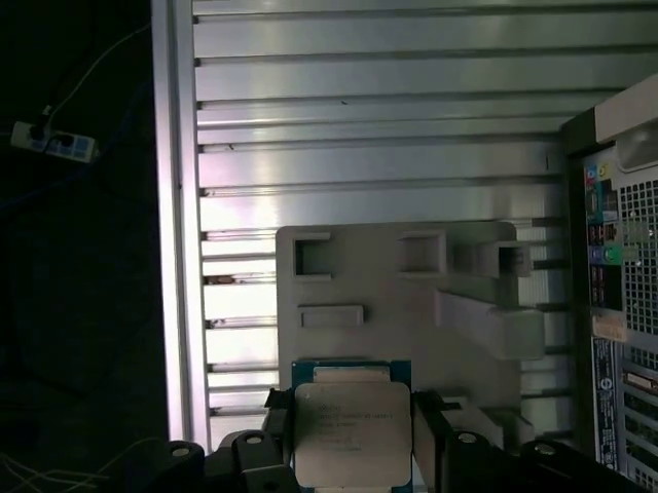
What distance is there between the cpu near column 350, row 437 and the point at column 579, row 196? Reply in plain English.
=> Close to 32.2 centimetres.
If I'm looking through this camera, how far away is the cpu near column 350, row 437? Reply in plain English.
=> 14.3 centimetres.
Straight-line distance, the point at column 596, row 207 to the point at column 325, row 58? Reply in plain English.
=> Around 27.2 centimetres, point to point.
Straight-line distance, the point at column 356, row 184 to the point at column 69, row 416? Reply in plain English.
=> I'd say 124.2 centimetres.
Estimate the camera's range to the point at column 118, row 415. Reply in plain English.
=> It's 117.3 centimetres away.
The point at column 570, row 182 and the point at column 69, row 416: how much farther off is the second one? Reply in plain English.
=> 81.4 centimetres behind.
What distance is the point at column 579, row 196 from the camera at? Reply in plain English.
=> The point at column 579, row 196 sits about 35.5 centimetres away.
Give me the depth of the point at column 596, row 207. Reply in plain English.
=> Estimated at 34.1 centimetres.
